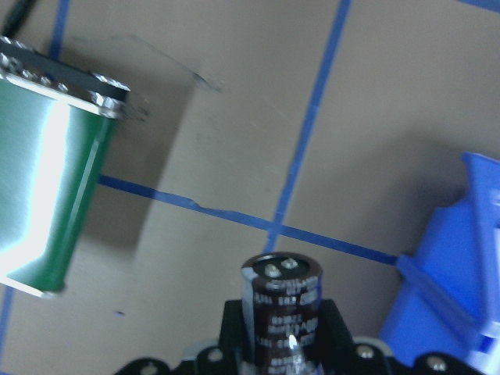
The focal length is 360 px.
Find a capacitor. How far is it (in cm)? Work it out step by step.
Position in the image: (282, 281)
Edges: (243, 313), (317, 313)
Apparent span = 317 - 243 = 74 px
True span ≈ 2.6 cm
Depth = focal length · true span / apparent span = 360 · 2.6 / 74 = 12.6 cm
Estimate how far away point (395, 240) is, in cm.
33.9
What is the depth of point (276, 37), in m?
0.313
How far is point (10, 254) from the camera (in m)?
0.283
